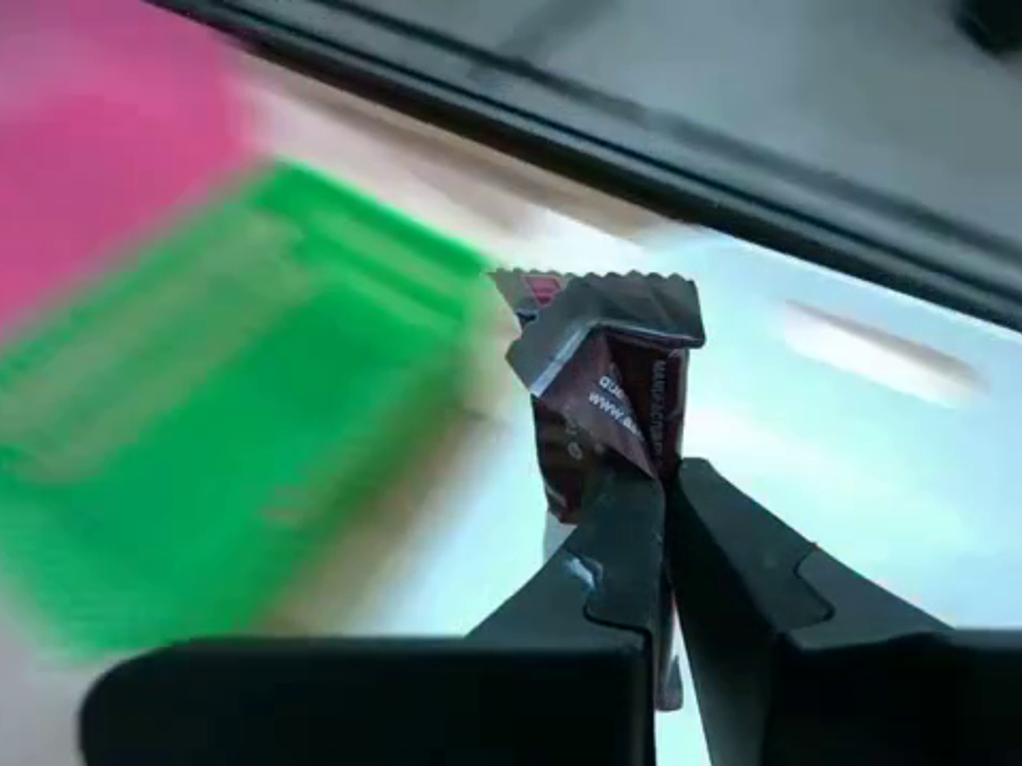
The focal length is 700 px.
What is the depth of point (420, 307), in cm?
26.2
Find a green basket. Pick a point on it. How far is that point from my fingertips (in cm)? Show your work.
Where the fingertips would meet: pixel (680, 496), depth ~ 10.9 cm
Green basket: pixel (169, 439), depth ~ 25.2 cm
Forward = object depth - fingertip depth = 25.2 - 10.9 = 14.3 cm
Right of the fingertips ~ -17.3 cm
Down from the fingertips ~ 0.4 cm
Total distance = sqrt(forward**2 + right**2 + down**2) = sqrt(14.3**2 + (-17.3)**2 + 0.4**2) = 22.4 cm
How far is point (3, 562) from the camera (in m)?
0.18
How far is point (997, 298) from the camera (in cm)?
26.8
